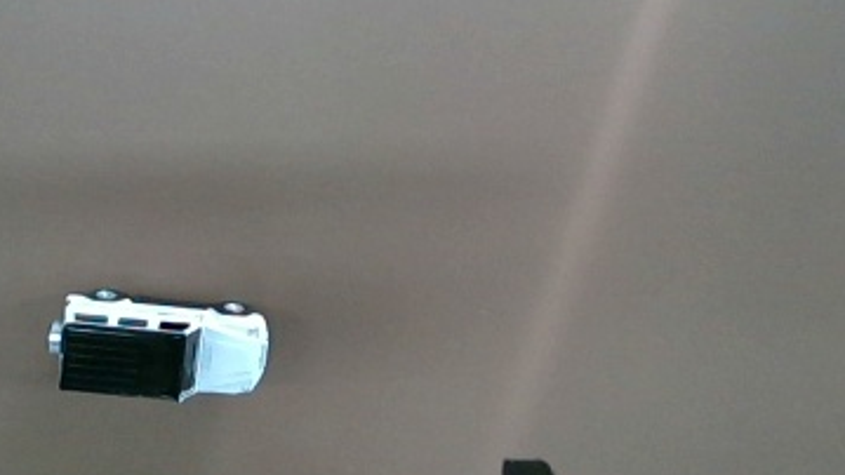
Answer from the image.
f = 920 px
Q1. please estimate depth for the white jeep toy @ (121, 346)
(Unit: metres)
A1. 0.539 metres

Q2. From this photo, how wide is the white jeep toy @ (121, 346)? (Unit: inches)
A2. 2.3 inches

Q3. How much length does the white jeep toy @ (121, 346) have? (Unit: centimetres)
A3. 13.3 centimetres

